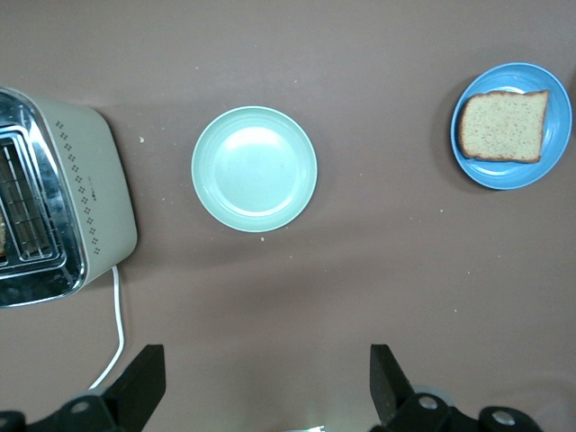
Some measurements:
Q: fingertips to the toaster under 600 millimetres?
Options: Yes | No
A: Yes
